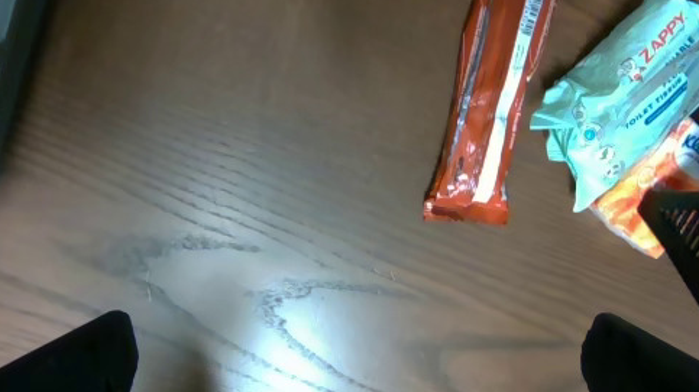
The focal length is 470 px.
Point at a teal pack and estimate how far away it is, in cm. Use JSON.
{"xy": [662, 64], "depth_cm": 25.3}
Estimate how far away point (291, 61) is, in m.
0.27
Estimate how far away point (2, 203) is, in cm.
27.4
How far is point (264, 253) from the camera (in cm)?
29.2
